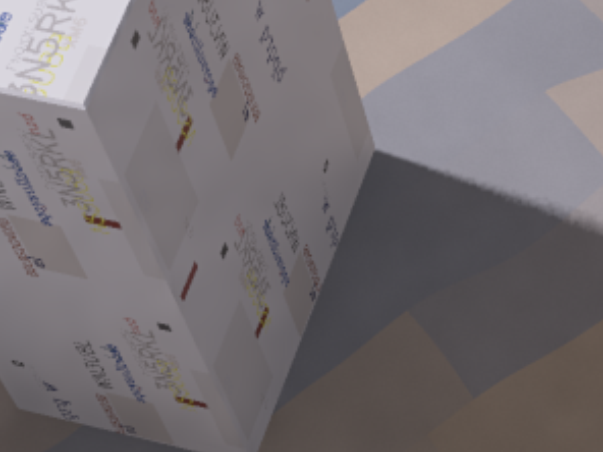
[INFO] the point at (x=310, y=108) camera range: 61.3 cm
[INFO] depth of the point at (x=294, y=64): 59.6 cm
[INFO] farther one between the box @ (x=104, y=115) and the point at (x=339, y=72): The point at (x=339, y=72)
